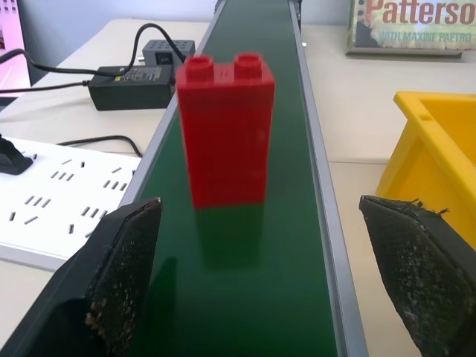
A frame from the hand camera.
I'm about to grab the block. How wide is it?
3.0 cm.
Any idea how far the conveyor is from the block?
4.3 cm.
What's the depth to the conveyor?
11.1 cm.
